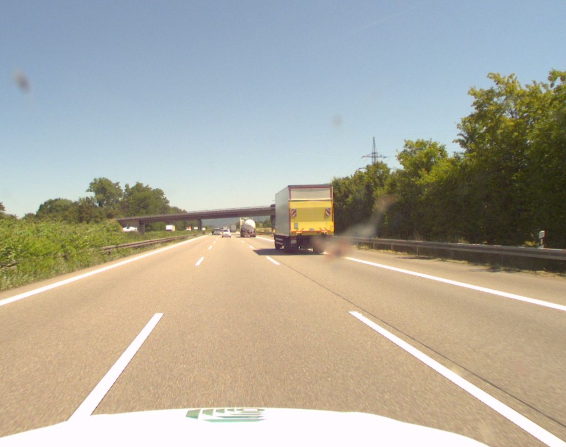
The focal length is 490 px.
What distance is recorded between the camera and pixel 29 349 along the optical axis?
5.87 meters

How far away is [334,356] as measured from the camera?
578cm

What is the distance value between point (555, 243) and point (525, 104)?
7.22 meters

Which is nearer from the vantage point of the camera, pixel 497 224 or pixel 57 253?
pixel 57 253

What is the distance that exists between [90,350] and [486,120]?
2285 centimetres

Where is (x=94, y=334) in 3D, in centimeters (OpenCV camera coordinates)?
(-275, 159, 669)

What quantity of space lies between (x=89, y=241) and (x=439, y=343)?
18.4m

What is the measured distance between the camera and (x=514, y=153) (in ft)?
76.4

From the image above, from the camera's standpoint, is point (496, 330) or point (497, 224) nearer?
point (496, 330)

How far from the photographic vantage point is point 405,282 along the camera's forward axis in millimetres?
13618

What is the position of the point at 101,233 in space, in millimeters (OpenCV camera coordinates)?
(-10856, 549, 27494)

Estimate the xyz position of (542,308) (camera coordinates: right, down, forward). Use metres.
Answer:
(4.46, 1.48, 9.28)

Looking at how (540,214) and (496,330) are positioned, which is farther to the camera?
(540,214)

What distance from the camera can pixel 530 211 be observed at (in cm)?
2205

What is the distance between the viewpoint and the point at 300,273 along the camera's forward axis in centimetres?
1648

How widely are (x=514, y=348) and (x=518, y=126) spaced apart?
1866 centimetres

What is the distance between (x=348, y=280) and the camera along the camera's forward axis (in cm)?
1418

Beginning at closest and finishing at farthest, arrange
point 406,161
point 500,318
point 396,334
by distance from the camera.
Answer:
point 396,334 → point 500,318 → point 406,161

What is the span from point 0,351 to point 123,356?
1.67 m

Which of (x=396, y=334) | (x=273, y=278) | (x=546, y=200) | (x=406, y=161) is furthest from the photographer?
(x=406, y=161)

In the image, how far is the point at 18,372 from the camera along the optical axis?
491 centimetres

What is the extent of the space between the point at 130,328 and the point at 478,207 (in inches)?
890

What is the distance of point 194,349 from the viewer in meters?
6.01
